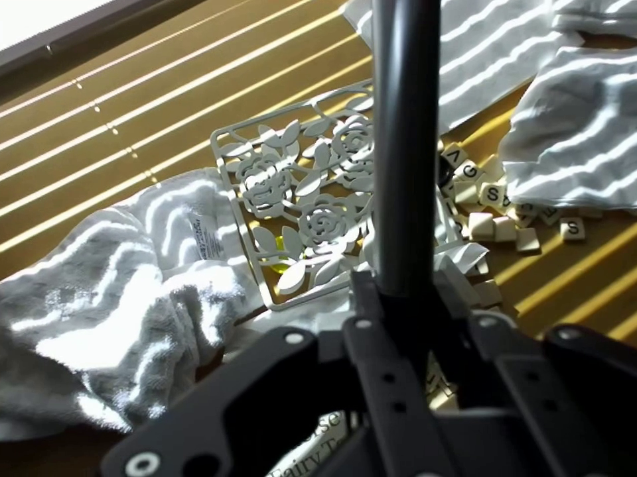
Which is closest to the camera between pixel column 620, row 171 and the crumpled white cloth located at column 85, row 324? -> the crumpled white cloth located at column 85, row 324
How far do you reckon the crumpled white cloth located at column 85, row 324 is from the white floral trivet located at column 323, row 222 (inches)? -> 7.2 inches
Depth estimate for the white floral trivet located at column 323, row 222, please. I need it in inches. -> 14.7 inches
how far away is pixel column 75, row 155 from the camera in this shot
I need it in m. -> 0.421 metres
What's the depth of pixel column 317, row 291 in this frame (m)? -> 0.354 metres
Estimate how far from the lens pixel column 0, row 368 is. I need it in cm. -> 33.8 centimetres
